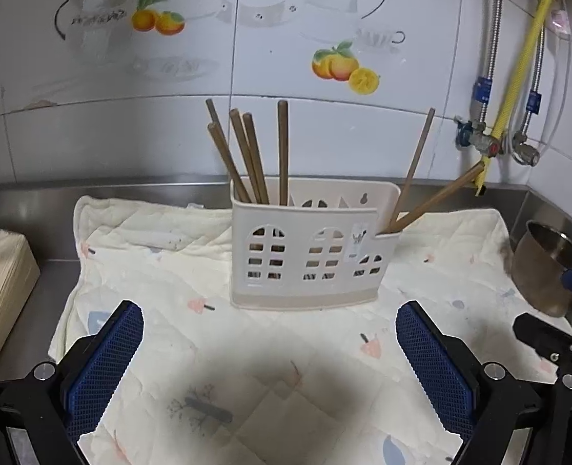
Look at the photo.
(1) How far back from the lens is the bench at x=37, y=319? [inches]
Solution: about 12 in
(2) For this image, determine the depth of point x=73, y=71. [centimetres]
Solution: about 28 cm
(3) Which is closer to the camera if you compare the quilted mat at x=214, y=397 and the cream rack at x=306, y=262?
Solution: the quilted mat
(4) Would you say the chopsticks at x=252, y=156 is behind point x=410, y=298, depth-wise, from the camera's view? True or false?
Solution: false
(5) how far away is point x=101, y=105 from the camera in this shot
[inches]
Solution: about 13 in
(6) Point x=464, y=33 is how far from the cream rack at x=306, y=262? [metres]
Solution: about 0.42 m
